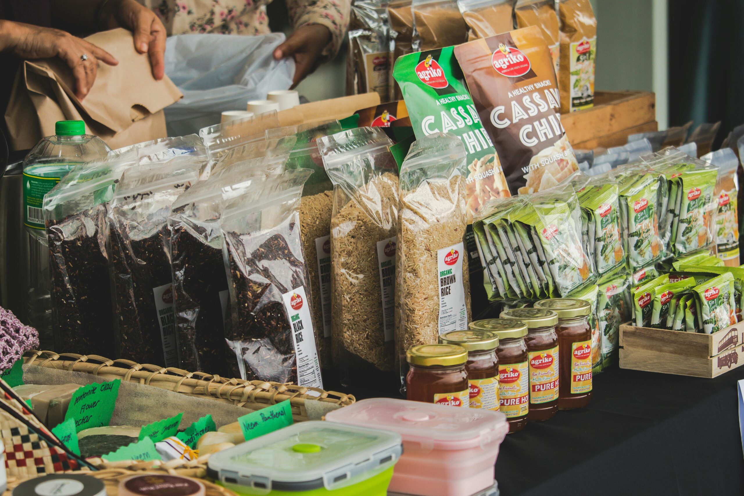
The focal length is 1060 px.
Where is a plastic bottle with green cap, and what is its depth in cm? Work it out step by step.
Position in the image: (34, 192)
Endpoints: (30, 323), (65, 120)
Apparent size = √((65 − 30)² + (323 − 120)²) = 206 px
True size ≈ 26.2 cm
Distance = focal length × true size / apparent size = 1060 × 26.2 / 206 = 134.8 cm
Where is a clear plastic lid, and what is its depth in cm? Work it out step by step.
Position in the image: (424, 422)
Endpoints: (326, 414), (507, 429)
Apparent size = √((507 − 326)² + (429 − 414)²) = 182 px
True size ≈ 16.7 cm
Distance = focal length × true size / apparent size = 1060 × 16.7 / 182 = 97.3 cm
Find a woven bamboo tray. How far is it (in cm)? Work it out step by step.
Position in the image: (193, 381)
Endpoints: (25, 357), (353, 402)
Apparent size = √((353 − 25)² + (402 − 357)²) = 331 px
True size ≈ 35.1 cm
Distance = focal length × true size / apparent size = 1060 × 35.1 / 331 = 112.4 cm
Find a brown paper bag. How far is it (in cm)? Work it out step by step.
Position in the image: (105, 101)
Endpoints: (8, 105), (178, 89)
Apparent size = √((178 − 8)² + (105 − 89)²) = 171 px
True size ≈ 24.5 cm
Distance = focal length × true size / apparent size = 1060 × 24.5 / 171 = 151.9 cm
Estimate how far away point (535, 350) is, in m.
1.153
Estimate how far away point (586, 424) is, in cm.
116.7
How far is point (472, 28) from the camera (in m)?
1.676
